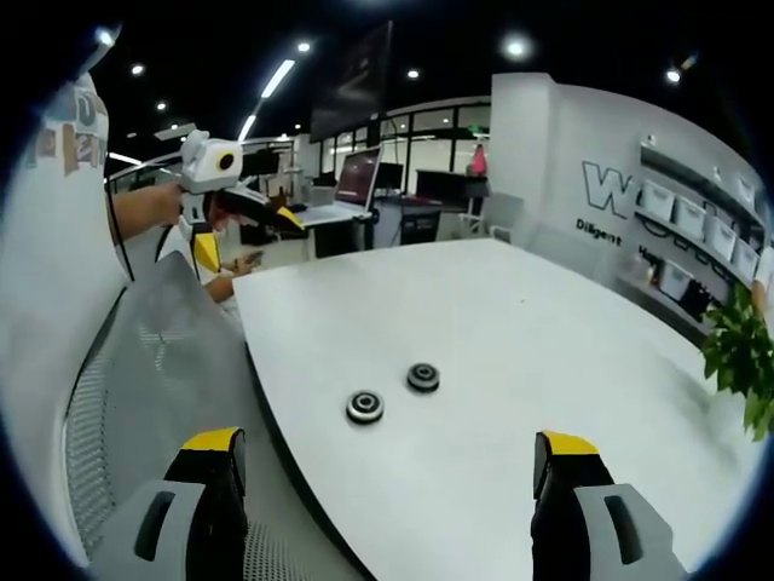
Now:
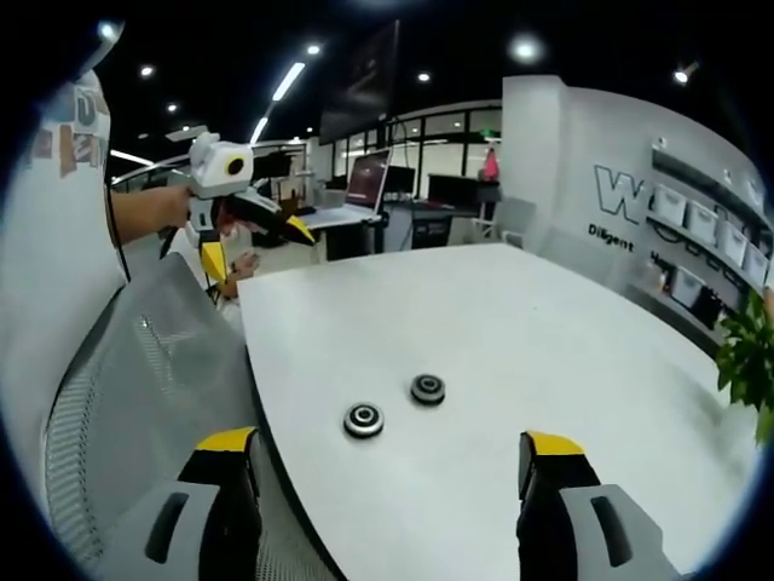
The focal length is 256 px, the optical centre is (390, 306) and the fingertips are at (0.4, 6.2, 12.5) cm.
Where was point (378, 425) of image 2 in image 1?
[378, 412]
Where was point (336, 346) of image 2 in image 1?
[333, 339]
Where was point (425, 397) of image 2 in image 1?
[420, 384]
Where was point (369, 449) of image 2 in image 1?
[371, 435]
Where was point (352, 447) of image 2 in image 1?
[354, 432]
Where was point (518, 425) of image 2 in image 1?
[511, 413]
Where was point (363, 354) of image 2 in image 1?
[359, 345]
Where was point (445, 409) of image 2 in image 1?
[440, 396]
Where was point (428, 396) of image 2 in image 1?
[424, 383]
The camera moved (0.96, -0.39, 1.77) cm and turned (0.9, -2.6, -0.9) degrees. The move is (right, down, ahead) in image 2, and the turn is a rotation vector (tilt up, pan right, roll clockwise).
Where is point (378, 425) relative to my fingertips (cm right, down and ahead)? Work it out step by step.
Match in image 1: (378, 412)
Lens distortion: small
With the camera's turn undone = (378, 412) rotated by (-0.9, 2.6, 0.9) degrees = (388, 416)
Shift in x = 388 − 378 = 10 px
Pixels from centre = 388 − 390 = -2 px
Depth = (focal length × move right − pixels from centre × move ahead) ÷ shift = (256 × 0.96 − (-2) × 1.77) ÷ 10 = (245.76 − (-3.54)) ÷ 10 = 249.3 ÷ 10 = 24.9 cm
Right of the camera ≈ -1.3 cm
Down from the camera ≈ 12.6 cm
From the fingertips = (right, down, depth) − fingertips = (-1.3, 12.6, 24.9) − (0.4, 6.2, 12.5) = (-1.7, 6.4, 12.4) cm
Between the fingers? no
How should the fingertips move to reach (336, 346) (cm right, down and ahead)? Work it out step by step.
Match in image 1: (333, 339)
Lens distortion: small
With the camera's turn undone = (333, 339) rotated by (-0.9, 2.6, 0.9) degrees = (344, 342)
Shift in x = 344 − 336 = 8 px, too small to triangulate
Depth ≈ 37.9 cm
Right of the camera ≈ -8.2 cm
Down from the camera ≈ 6.2 cm
From the fingertips = (right, down, depth) − fingertips = (-8.2, 6.2, 37.9) − (0.4, 6.2, 12.5) = (-8.6, 0.0, 25.4) cm
Between the fingers? no
